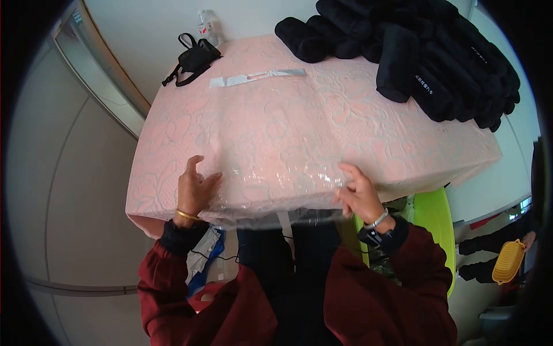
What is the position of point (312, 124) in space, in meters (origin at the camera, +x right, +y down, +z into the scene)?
(0.091, -0.138, 0.410)

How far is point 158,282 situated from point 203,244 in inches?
31.58

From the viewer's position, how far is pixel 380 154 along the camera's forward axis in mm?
372

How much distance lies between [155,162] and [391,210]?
1058 mm

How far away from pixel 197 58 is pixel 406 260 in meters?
0.938

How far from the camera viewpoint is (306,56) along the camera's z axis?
473 millimetres

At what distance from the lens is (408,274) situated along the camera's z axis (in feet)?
0.769

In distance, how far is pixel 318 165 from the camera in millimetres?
374

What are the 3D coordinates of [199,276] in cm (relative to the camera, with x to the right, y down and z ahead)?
(-47.1, 59.2, 90.5)

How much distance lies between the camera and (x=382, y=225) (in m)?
0.269

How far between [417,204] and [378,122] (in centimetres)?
73.5

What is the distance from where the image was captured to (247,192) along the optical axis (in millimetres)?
362

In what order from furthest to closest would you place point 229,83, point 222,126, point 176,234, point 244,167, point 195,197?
1. point 229,83
2. point 222,126
3. point 244,167
4. point 195,197
5. point 176,234

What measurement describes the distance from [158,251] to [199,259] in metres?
0.795

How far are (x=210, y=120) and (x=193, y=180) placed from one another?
21.5 cm

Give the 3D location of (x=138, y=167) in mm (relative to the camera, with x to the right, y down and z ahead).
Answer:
(-411, -41, 410)

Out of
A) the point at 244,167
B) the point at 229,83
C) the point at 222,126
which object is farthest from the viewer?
the point at 229,83

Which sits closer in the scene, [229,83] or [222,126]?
[222,126]

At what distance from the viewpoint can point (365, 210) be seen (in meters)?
0.282

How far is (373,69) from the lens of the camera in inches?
19.56

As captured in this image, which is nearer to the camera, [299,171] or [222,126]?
[299,171]

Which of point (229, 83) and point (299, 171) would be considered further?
point (229, 83)

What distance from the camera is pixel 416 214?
2.564ft
